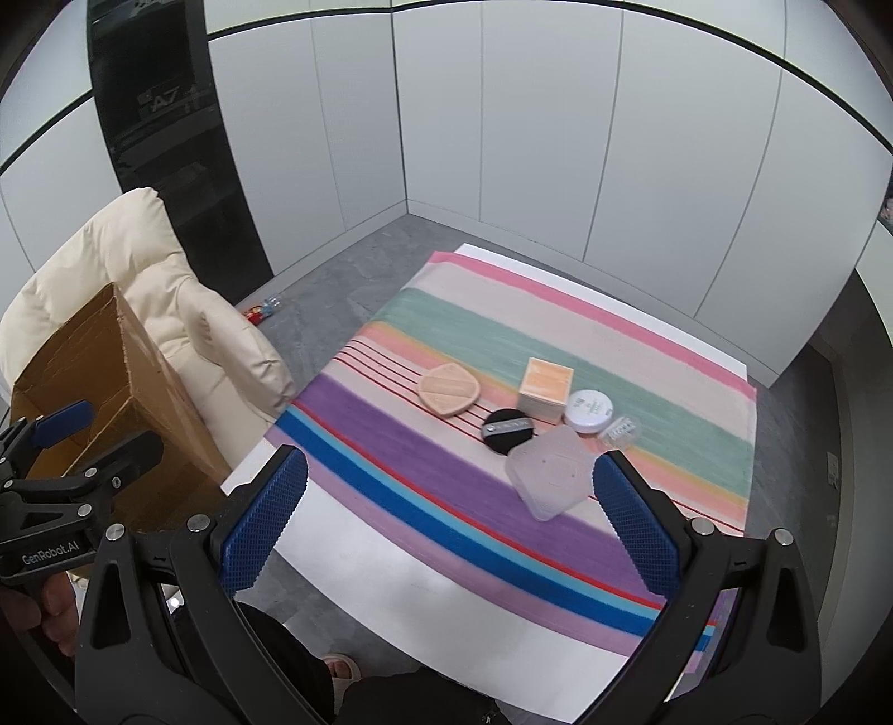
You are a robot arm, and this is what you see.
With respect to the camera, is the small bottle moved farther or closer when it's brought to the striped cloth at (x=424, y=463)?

closer

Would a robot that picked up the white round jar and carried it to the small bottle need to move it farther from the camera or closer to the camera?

farther

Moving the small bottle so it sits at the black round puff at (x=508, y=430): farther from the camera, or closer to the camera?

closer

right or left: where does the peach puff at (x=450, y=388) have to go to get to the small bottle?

left

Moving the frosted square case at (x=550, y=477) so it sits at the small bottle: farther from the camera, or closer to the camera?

farther

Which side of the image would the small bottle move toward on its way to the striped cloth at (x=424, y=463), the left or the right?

right

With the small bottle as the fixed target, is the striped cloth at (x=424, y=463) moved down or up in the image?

up

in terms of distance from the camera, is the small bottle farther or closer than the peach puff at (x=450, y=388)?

farther

